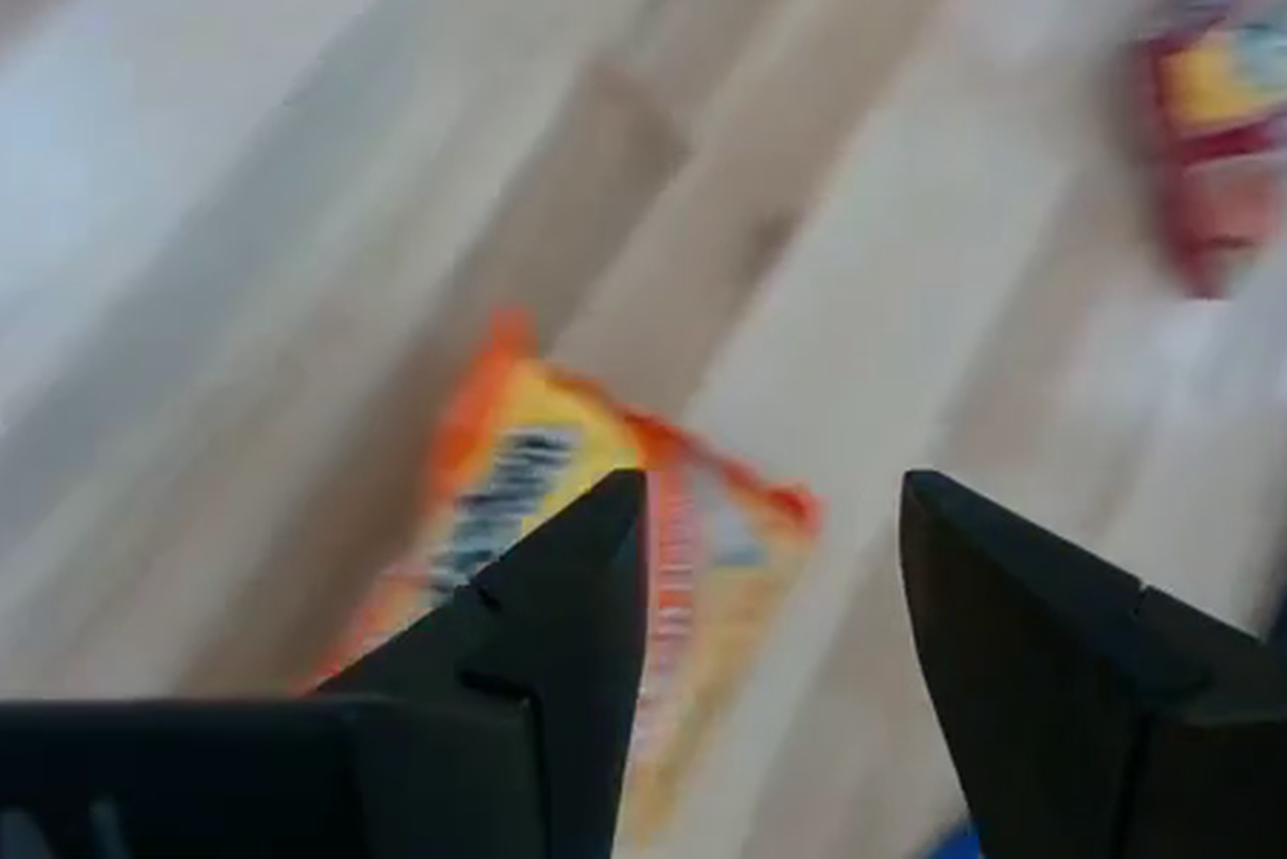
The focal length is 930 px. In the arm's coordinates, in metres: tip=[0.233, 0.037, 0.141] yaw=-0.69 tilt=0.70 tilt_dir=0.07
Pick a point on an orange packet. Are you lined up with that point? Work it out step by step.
Orange packet: at (540, 489)
Going straight down, the gripper lands at: (484, 493)
Error right in the picture ~ 0.012 m
Error up in the picture ~ 0.001 m
Picture right, in the arm's axes = (cos(yaw), sin(yaw)) = (cos(-0.69), sin(-0.69)) = (0.771, -0.637)
Picture up, in the arm's axes = (-sin(yaw), cos(yaw)) = (0.637, 0.771)
Move = error right * picture right + error up * picture up = 0.012 * (0.771, -0.637) + 0.001 * (0.637, 0.771) = (0.010, -0.007) m
Target = tip + move = (0.233, 0.037) + (0.010, -0.007) = (0.243, 0.030) m
Length of the move = sqrt(0.010**2 + (-0.007)**2) = 0.012 m
Lined up (within 0.02 m)? 0.012 < 0.02, so yes
